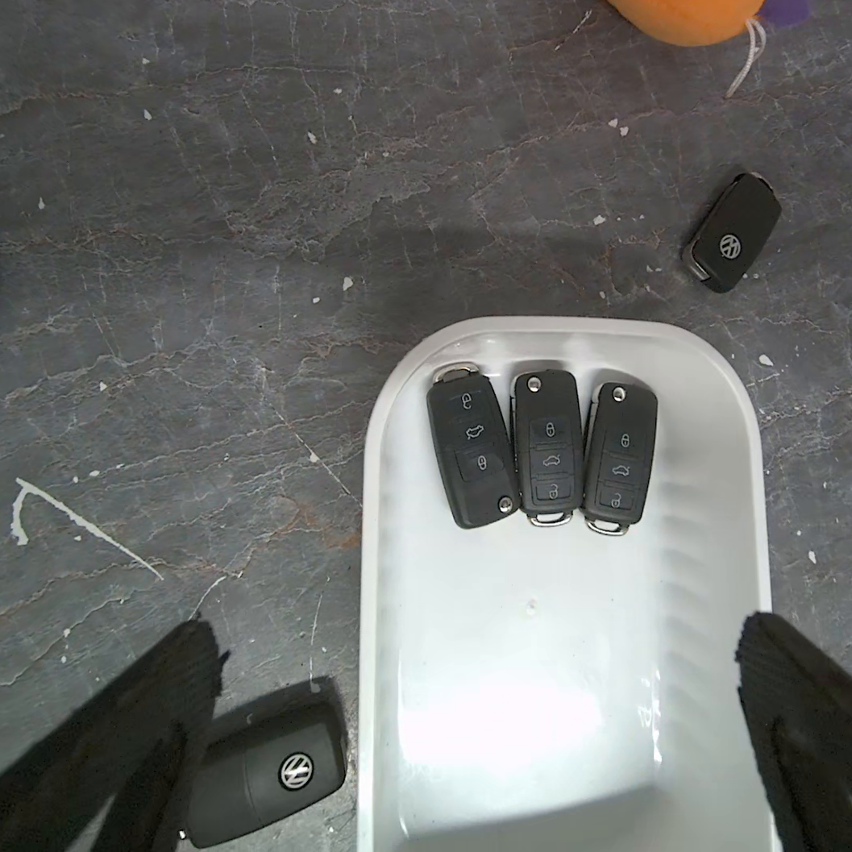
Query: To move the badged key located at column 735, row 243 closer to the middle of the picture, which way would it have to go, right or left?
Options: right | left
Result: left
Query: If the image centre were the origin and the x-axis pointed left, would the badged key located at column 735, row 243's x value be positive or negative?
Options: negative | positive
Result: negative
